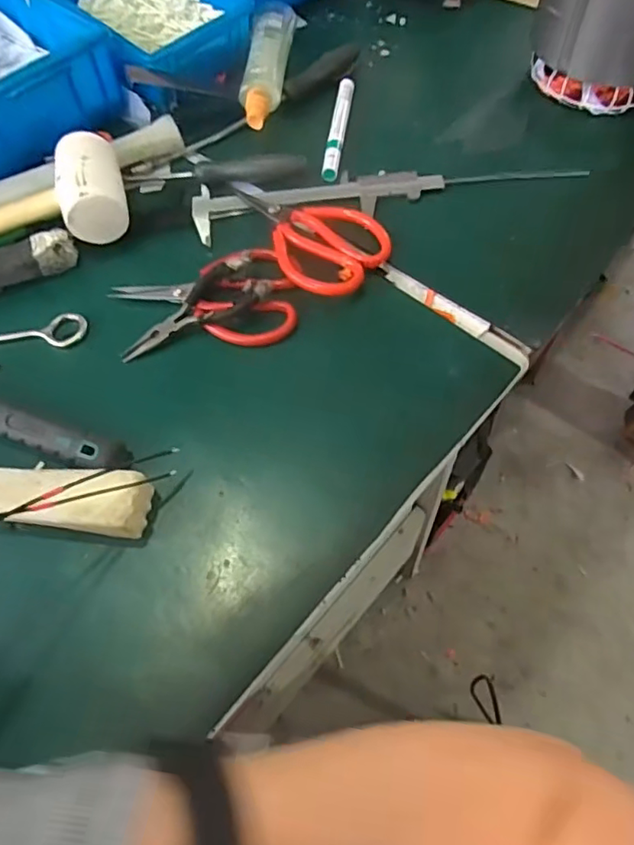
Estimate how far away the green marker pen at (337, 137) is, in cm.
56.9
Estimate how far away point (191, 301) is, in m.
0.454
